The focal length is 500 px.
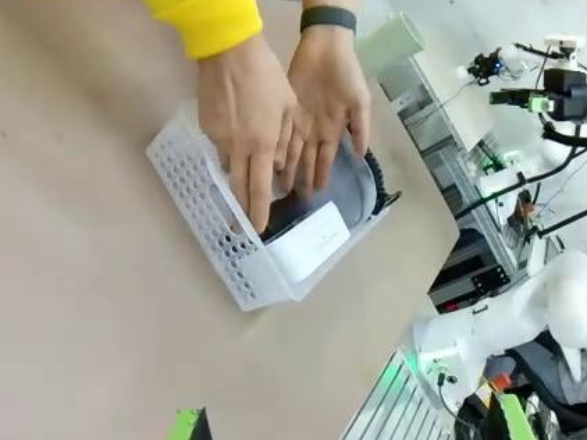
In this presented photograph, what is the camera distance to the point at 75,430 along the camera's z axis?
1.048ft

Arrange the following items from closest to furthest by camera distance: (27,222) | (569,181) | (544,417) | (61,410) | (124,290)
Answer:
(61,410)
(27,222)
(124,290)
(544,417)
(569,181)

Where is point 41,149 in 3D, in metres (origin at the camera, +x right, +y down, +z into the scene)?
(-0.218, -0.064, 0.397)

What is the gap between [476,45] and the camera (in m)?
2.46

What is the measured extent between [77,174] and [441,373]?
81.2 centimetres

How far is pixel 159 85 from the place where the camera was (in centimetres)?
54.5

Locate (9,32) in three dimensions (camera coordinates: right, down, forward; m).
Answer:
(-0.274, -0.185, 0.412)

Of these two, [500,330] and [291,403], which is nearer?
[291,403]

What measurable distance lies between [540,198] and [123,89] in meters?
2.46

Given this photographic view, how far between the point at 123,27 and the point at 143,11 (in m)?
0.06

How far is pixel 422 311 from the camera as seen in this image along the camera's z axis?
1.07 metres

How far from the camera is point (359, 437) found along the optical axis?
764mm

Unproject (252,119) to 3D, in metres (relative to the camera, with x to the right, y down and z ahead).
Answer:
(-0.033, -0.081, 0.401)

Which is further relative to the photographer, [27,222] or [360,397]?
[360,397]

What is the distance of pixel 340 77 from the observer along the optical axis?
471 millimetres

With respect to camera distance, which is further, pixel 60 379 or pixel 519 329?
pixel 519 329

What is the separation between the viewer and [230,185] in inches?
17.68

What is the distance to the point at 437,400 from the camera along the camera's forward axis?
0.97m

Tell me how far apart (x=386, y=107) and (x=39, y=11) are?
0.75 m

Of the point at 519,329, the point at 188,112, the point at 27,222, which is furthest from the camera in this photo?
the point at 519,329

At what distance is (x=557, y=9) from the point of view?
2.18 meters

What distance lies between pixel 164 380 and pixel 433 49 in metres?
1.74

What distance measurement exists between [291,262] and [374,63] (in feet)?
2.00
